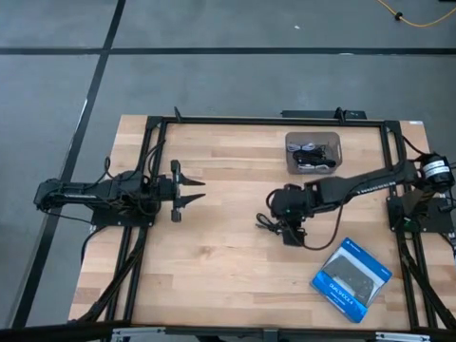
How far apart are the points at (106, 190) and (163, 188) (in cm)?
18.3
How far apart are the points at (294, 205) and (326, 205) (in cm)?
7.9
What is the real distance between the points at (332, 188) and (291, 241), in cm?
20.2
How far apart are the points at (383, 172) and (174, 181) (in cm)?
58.1
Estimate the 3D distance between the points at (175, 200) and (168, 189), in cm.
5.9
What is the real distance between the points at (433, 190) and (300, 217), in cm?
33.3
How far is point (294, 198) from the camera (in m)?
0.739
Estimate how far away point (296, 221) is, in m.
0.867
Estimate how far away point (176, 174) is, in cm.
90.6
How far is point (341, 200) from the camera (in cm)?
72.5
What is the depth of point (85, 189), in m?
0.867
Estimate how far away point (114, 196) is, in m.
0.852
